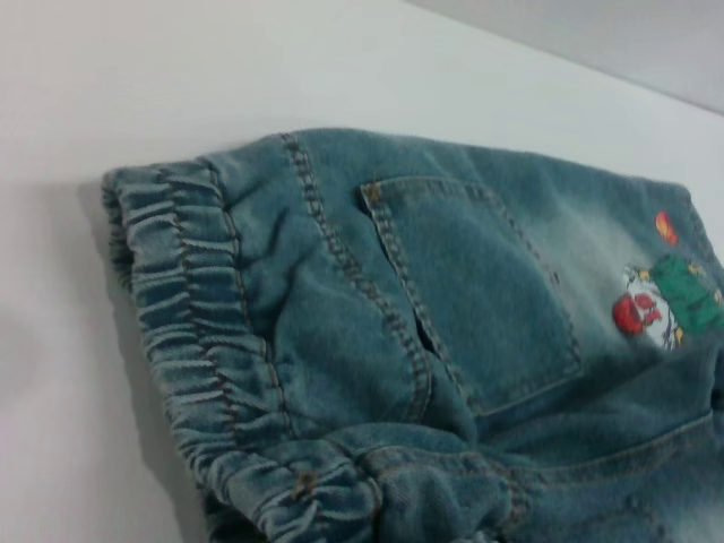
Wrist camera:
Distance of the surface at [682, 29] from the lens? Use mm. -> That's 588 mm.
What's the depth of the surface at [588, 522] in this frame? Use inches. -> The surface at [588, 522] sits about 11.7 in away.
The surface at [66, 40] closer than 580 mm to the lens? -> Yes
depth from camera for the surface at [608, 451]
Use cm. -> I'd estimate 29.9 cm.
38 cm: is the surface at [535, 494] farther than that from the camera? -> No
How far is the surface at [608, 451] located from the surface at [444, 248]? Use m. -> Roughly 0.119 m in a straight line.
